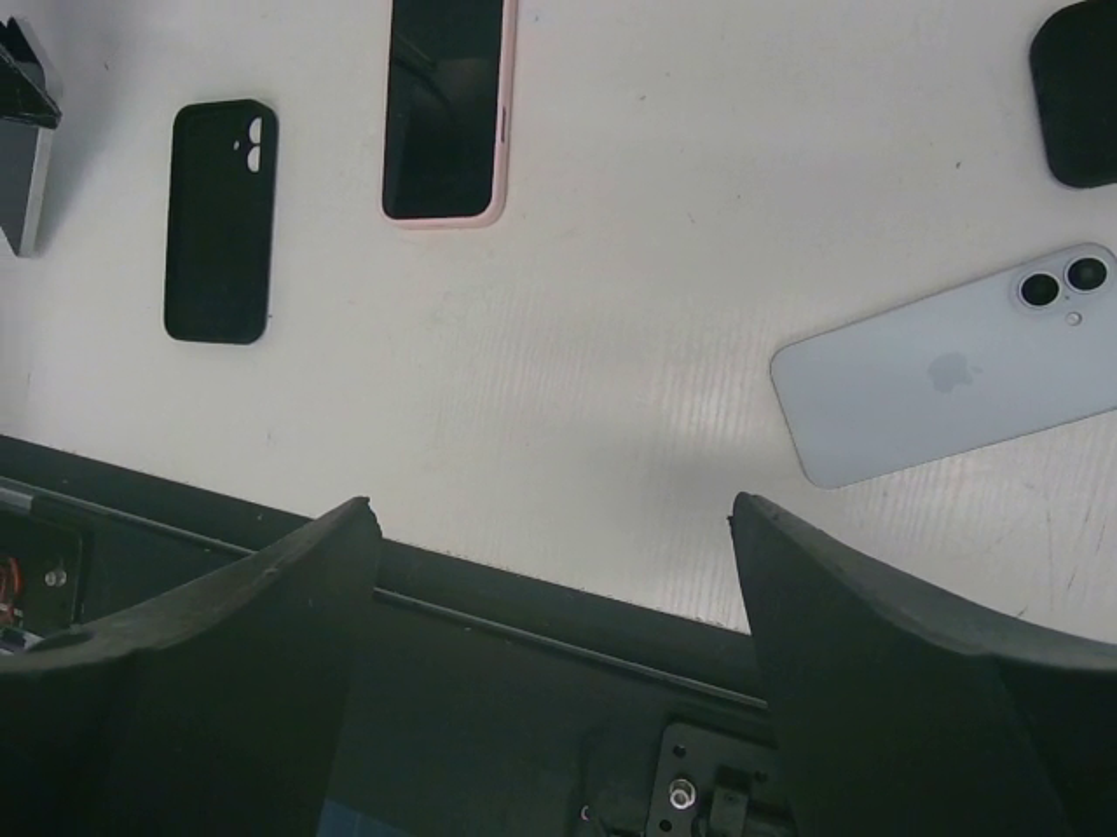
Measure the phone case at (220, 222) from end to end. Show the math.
Physical span ≈ 15.3 cm
Edges: (214, 342), (227, 102)
Span in the image = √((227 − 214)² + (342 − 102)²) = 240 px
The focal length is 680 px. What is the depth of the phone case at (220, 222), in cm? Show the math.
Depth = focal length × physical span / span in the image = 680 × 15.3 / 240 = 43.4 cm
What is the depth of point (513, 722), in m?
0.372
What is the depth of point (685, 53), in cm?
34.1
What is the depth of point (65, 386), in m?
0.482
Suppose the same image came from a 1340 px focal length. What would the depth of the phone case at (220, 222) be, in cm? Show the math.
Depth = focal length × physical span / span in the image = 1340 × 15.3 / 240 = 85.4 cm
